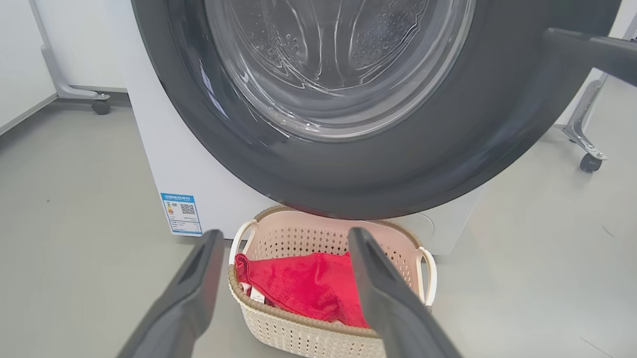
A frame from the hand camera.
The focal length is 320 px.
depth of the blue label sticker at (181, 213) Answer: About 62.8 cm.
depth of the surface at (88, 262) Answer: About 55.1 cm.
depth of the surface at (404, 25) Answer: About 46.6 cm.
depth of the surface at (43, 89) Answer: About 93.4 cm.
